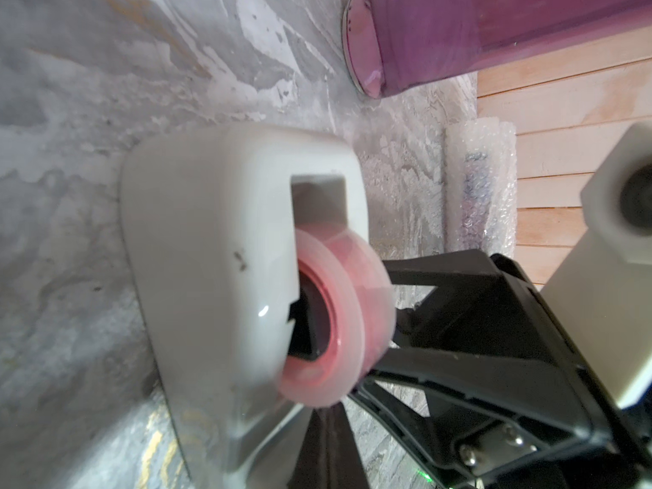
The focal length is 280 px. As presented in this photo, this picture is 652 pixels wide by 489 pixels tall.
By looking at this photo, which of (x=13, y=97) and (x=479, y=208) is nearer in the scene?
(x=13, y=97)

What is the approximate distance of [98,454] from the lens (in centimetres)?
7.9

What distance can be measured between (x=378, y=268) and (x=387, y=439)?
22.4 cm

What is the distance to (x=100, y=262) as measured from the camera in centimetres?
7.8

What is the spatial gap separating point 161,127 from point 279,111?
0.05m

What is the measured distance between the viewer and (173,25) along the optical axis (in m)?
0.09

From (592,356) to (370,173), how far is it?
0.14 metres

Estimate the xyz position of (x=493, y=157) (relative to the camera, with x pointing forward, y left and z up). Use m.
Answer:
(0.285, -0.167, 0.081)

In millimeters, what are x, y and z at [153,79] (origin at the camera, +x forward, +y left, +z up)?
(86, 51, 46)

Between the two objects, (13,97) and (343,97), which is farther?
(343,97)

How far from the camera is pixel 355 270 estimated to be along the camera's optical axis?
7.1 cm

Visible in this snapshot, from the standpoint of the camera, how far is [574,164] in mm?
451

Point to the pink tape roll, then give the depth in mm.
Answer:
[343, 318], 70 mm

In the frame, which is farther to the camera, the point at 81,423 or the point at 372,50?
the point at 372,50

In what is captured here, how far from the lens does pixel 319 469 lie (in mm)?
65

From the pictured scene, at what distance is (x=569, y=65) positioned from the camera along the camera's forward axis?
0.42m

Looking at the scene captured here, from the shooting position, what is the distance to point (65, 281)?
0.07 metres

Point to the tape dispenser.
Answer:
(202,257)
